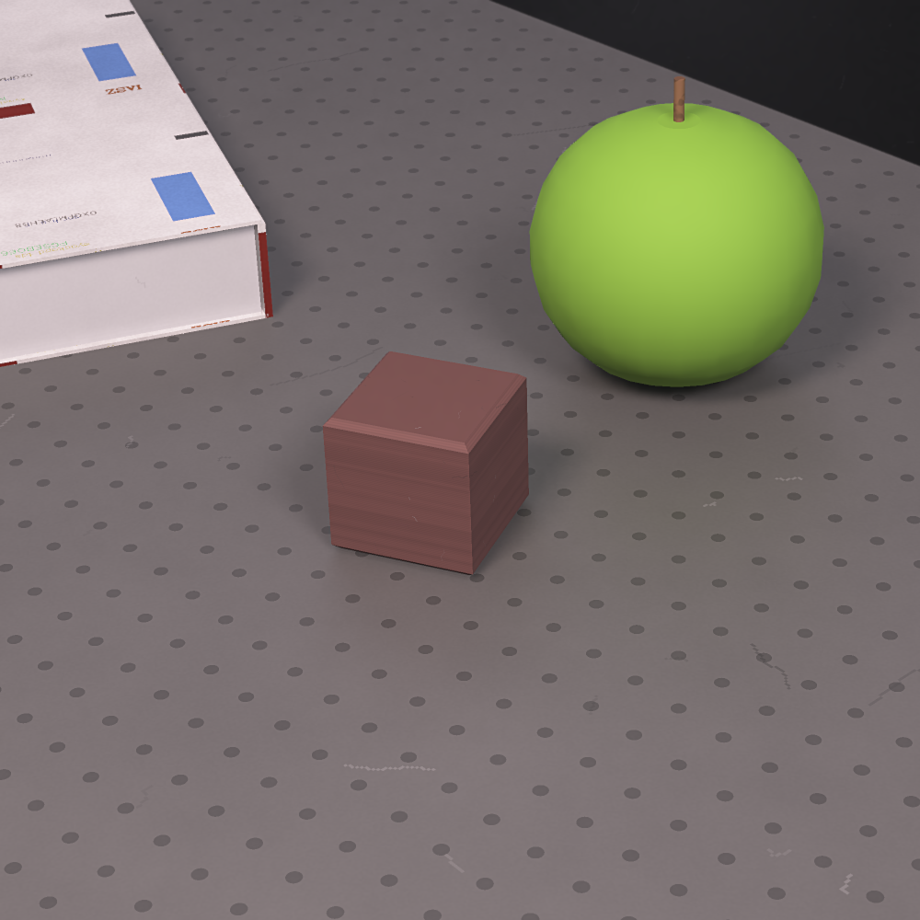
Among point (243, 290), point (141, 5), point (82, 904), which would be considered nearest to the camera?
point (82, 904)

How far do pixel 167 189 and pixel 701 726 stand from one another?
0.23m

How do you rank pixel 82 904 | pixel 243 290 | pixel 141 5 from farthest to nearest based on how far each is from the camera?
1. pixel 141 5
2. pixel 243 290
3. pixel 82 904

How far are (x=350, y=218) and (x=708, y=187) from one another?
15.0 centimetres

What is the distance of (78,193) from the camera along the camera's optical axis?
575 mm

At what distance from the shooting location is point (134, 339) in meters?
0.56

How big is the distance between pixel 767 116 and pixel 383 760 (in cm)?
31.3

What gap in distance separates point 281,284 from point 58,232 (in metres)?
0.06

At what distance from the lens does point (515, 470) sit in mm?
484

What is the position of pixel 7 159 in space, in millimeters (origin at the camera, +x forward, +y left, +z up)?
(594, 120, 79)

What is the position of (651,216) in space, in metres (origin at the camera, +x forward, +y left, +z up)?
(0.497, -0.042, 0.054)

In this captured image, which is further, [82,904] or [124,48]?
[124,48]

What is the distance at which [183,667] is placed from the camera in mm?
449

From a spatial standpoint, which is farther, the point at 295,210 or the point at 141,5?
the point at 141,5

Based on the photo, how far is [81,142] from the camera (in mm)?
602

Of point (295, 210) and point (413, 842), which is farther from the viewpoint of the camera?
point (295, 210)

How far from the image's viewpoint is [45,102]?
626mm

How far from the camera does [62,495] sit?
0.51m

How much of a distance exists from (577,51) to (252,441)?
0.25 m

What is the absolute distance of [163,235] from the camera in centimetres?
55.2

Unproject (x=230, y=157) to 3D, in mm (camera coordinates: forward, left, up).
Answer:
(657, 67, 88)

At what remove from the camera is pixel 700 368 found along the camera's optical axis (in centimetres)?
51.4

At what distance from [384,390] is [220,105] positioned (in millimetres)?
243
